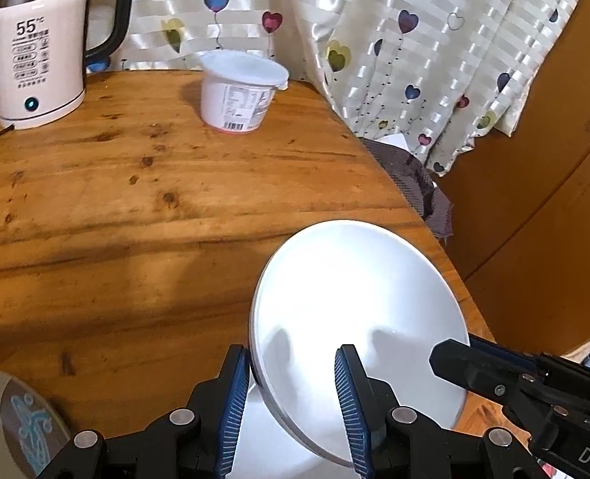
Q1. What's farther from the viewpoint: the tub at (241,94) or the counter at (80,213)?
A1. The tub.

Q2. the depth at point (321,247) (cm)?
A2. 15.4 cm.

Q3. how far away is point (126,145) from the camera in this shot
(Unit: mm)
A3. Roughly 341 mm from the viewpoint.

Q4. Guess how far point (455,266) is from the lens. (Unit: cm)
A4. I'd estimate 105.4 cm.

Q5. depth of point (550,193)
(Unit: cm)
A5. About 72.1 cm from the camera.

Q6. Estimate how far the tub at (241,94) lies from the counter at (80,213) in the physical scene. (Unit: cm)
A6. About 23.3 cm, straight-line.

